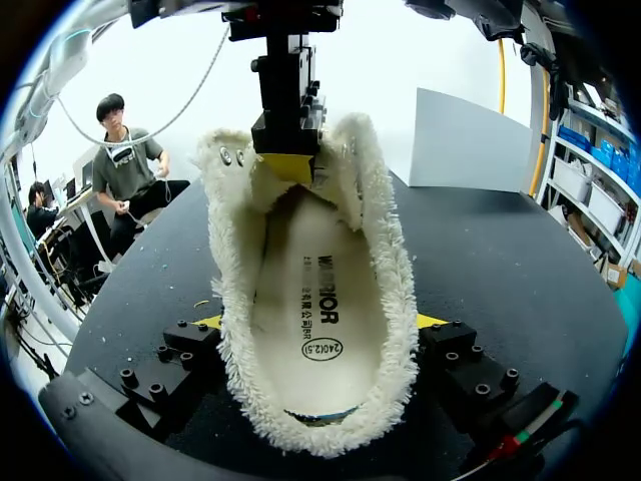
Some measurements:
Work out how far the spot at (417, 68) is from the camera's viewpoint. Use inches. 33.4
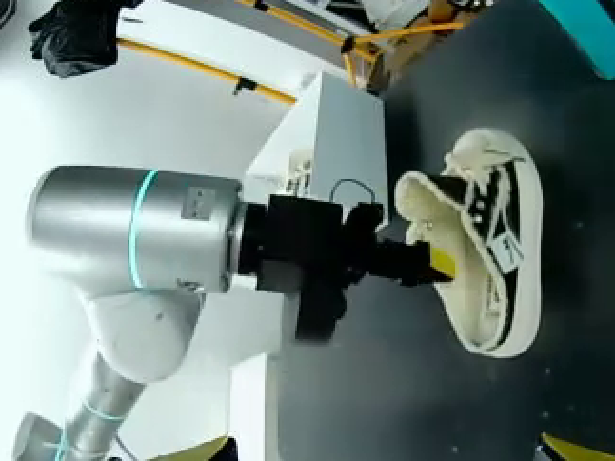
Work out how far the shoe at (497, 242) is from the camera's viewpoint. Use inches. 13.3
